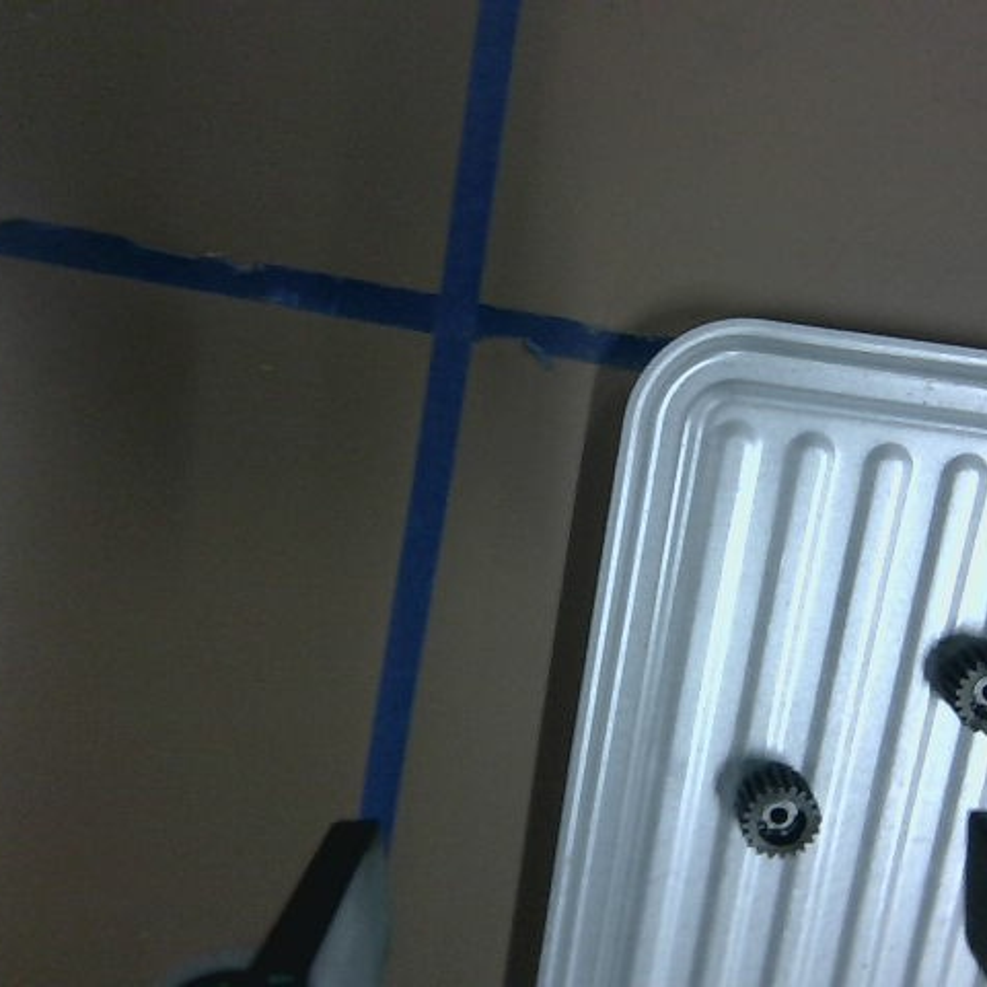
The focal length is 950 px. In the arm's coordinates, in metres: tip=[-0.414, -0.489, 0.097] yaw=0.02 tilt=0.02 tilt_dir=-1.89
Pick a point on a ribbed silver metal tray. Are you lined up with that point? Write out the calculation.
Ribbed silver metal tray: pixel (837, 498)
Where the gripper would land: (648, 677)
Gap right in the picture ≈ 0.048 m
Gap up in the picture ≈ 0.047 m
Picture right, in the arm's axes = (cos(yaw), sin(yaw)) = (cos(0.02), sin(0.02)) = (1.000, 0.020)
Picture up, in the arm's axes = (-sin(yaw), cos(yaw)) = (-0.020, 1.000)
Move = gap right · picture right + gap up · picture up = 0.048 · (1.000, 0.020) + 0.047 · (-0.020, 1.000) = (0.047, 0.048) m
New position = tip + move = (-0.414, -0.489) + (0.047, 0.048) = (-0.367, -0.441) m
Distance to move = √(0.047² + 0.048²) = 0.067 m
Lined up (within 0.02 m)? 0.067 ≥ 0.02, so no
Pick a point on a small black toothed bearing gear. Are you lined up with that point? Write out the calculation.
Small black toothed bearing gear: pixel (780, 817)
Where the gripper would land: (648, 677)
Gap right in the picture ≈ 0.033 m
Gap up in the picture ≈ -0.036 m
Picture right, in the arm's axes = (cos(yaw), sin(yaw)) = (cos(0.02), sin(0.02)) = (1.000, 0.020)
Picture up, in the arm's axes = (-sin(yaw), cos(yaw)) = (-0.020, 1.000)
Move = gap right · picture right + gap up · picture up = 0.033 · (1.000, 0.020) + (-0.036) · (-0.020, 1.000) = (0.034, -0.035) m
New position = tip + move = (-0.414, -0.489) + (0.034, -0.035) = (-0.380, -0.524) m
Distance to move = √(0.034² + (-0.035)²) = 0.049 m
Lined up (within 0.02 m)? 0.049 ≥ 0.02, so no
